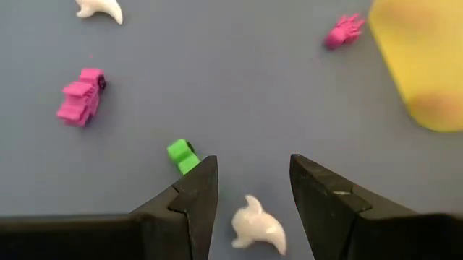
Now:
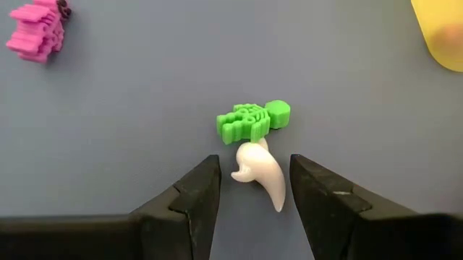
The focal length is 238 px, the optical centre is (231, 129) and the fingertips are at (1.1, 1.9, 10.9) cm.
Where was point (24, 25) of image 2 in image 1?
[71, 98]
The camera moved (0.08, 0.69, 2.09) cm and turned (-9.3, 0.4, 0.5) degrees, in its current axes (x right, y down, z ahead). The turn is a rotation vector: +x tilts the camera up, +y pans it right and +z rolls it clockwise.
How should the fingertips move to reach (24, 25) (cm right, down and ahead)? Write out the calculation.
Same point in image 1: (71, 98)
Lens distortion: small
With the camera's turn undone = (71, 98) rotated by (9.3, -0.4, -0.5) degrees = (62, 59)
Parallax in x = 62 - 24 = 38 px
Pixels from centre = 62 - 231 = -169 px
Depth = (focal length * move right - pixels from centre * move ahead) / parallax = (238 * 0.08 - (-169) * 2.09) / 38 = (19.04 - (-353.21)) / 38 = 372.25 / 38 = 9.8 cm
Right of the camera = (x - centre x) * depth / focal length = (24 - 231) * 9.8 / 238 = -8.5 cm
Down from the camera = (y - centre y) * depth / focal length = (25 - 129) * 9.8 / 238 = -4.3 cm
From the fingertips = (right, down, depth) - fingertips = (-8.5, -4.3, 9.8) - (1.1, 1.9, 10.9) = (-9.6, -6.2, -1.1) cm
Between the fingers? no
